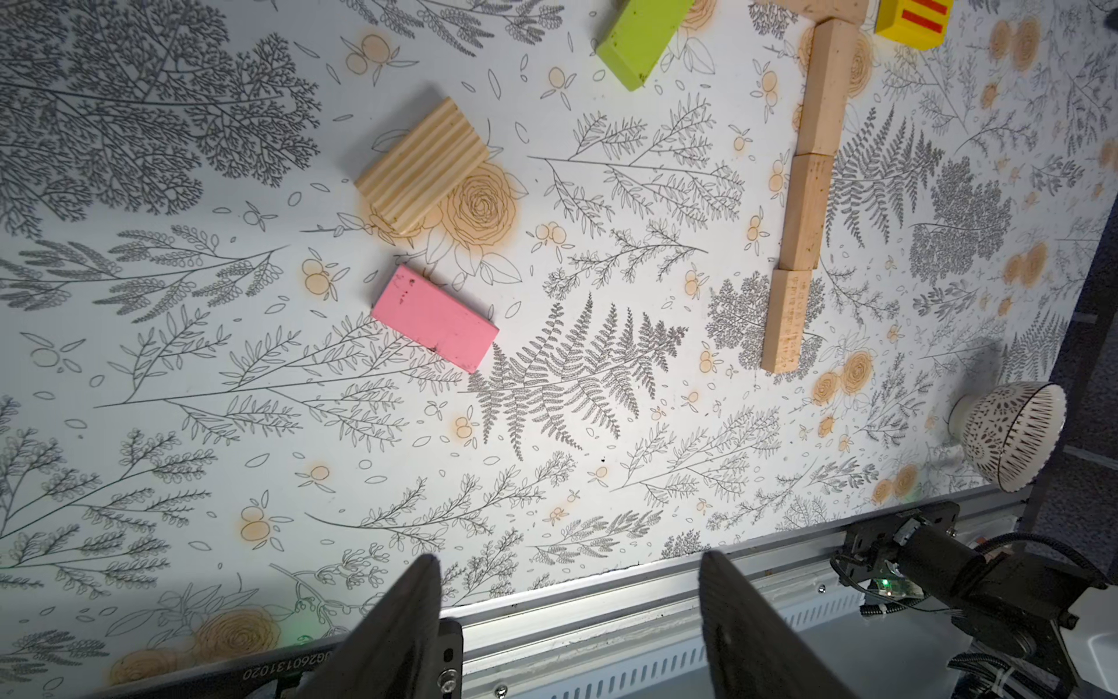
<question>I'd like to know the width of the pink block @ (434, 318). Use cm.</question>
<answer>Around 2.9 cm</answer>
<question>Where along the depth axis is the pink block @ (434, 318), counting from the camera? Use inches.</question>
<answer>Around 8.1 in</answer>
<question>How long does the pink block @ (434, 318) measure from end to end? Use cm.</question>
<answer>Around 6.0 cm</answer>
